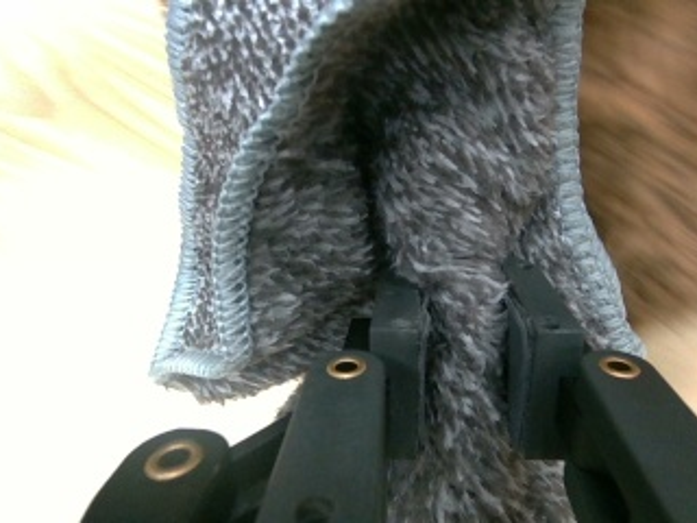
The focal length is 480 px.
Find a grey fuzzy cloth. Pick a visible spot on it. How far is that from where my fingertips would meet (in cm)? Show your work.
Where the fingertips would meet: pixel (452, 288), depth ≈ 11.2 cm
Grey fuzzy cloth: pixel (380, 114), depth ≈ 8.8 cm
Ahead = object depth - fingertip depth = 8.8 - 11.2 = -2.4 cm
Right of the fingertips ≈ -1.5 cm
Down from the fingertips ≈ -3.4 cm
Straight-line distance = √(ahead² + right² + down²) = √((-2.4)² + (-1.5)² + (-3.4)²) = 4.4 cm
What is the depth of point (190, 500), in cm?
5.0
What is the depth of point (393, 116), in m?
0.087
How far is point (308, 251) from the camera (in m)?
0.091
